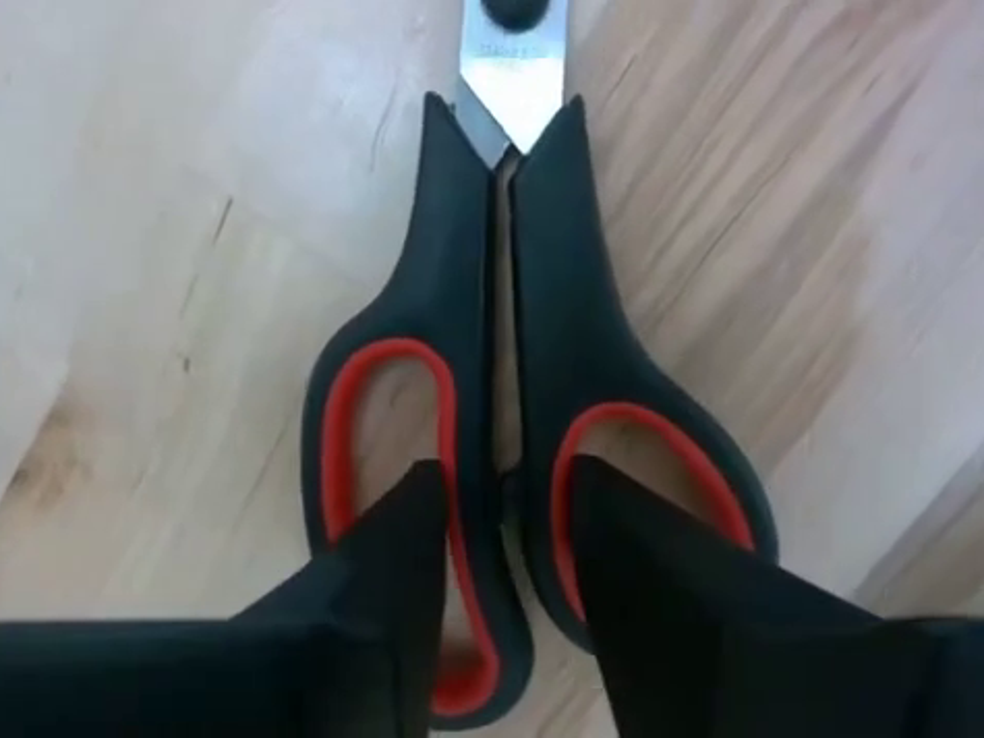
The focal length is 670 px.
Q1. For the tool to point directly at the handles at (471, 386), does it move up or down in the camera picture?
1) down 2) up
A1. 2)

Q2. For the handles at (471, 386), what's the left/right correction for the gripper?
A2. left by 0.006 metres

